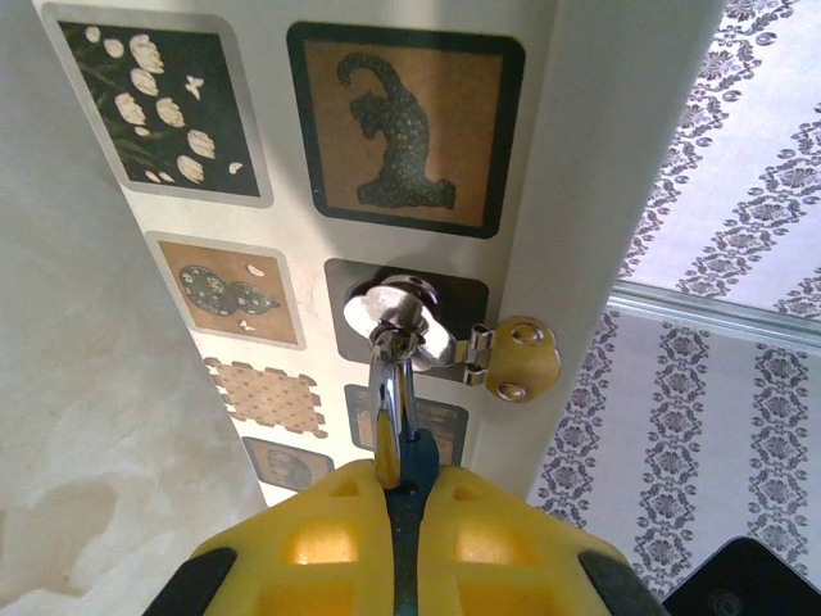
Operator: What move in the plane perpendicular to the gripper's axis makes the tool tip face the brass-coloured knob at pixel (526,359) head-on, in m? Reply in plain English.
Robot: That's 0.022 meters to the right and 0.024 meters up.
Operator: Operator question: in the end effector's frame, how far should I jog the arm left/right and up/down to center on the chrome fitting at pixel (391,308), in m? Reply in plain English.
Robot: In the tool frame, pointing the fingers straight at the chrome fitting at pixel (391,308) calls for a shift of 0.003 meters to the left and 0.032 meters up.
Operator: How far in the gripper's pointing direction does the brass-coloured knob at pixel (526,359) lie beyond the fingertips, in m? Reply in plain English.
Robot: 0.010 meters.
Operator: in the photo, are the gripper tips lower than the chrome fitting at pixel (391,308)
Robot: Yes.
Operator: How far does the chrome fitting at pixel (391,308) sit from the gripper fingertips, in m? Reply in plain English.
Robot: roughly 0.035 meters
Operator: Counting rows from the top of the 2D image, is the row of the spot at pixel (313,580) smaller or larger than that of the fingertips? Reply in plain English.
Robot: The row number is larger for the spot at pixel (313,580).
